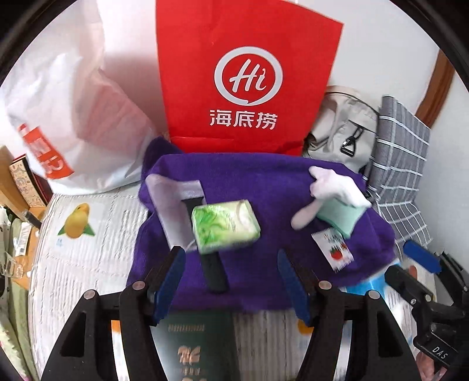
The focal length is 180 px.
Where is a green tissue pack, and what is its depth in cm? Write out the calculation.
Pixel: (225, 225)
Endpoints: (193, 231), (256, 219)
Apparent size = √((256 - 193)² + (231 - 219)²) = 64 px
Physical size ≈ 7.7 cm
Distance from the camera = focal length · physical size / apparent size = 180 · 7.7 / 64 = 21.7 cm
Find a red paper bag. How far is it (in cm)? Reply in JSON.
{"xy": [246, 73], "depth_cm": 17.7}
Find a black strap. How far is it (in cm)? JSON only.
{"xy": [213, 272], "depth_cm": 20.1}
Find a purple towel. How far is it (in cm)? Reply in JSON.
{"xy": [263, 187], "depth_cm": 28.1}
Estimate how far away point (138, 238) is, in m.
0.18
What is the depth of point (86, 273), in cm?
17.7
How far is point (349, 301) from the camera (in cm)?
6.2
